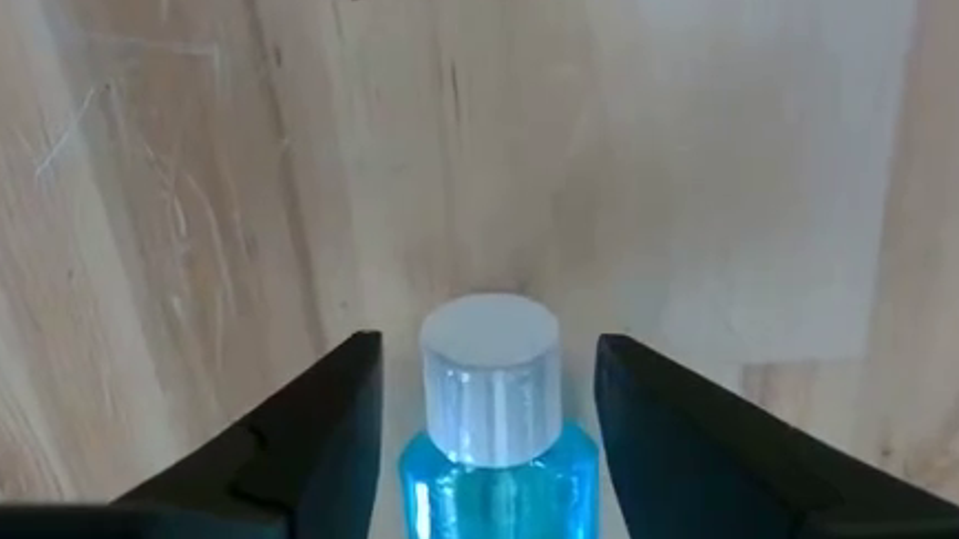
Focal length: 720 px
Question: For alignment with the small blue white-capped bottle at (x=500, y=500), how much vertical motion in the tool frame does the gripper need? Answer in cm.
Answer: down 2.3

